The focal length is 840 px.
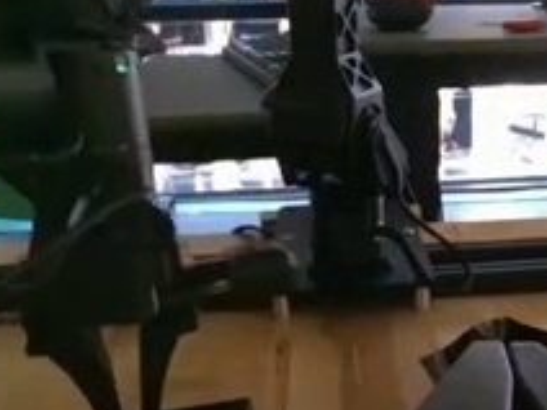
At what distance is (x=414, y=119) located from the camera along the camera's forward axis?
3.601ft

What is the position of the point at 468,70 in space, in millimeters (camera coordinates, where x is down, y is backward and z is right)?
(-179, -1086, 260)

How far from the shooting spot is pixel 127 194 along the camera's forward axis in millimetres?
416

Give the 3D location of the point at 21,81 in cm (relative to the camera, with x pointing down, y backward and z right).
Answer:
(-5.4, -39.3, -10.7)

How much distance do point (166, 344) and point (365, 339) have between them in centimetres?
19.3

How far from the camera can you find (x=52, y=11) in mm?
391

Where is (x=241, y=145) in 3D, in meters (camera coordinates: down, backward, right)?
(-0.075, -1.096, -0.035)

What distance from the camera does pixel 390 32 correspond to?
3.775 feet

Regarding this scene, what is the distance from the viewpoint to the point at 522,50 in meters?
1.085

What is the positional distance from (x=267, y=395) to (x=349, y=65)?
0.240m

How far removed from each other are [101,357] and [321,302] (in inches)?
9.43

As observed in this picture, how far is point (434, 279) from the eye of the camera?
64.8cm

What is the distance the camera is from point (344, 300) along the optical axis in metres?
0.650

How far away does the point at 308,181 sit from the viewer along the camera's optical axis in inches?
25.32

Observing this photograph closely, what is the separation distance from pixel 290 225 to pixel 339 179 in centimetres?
10.8

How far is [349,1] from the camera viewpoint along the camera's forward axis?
595 mm

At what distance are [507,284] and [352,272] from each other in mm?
125
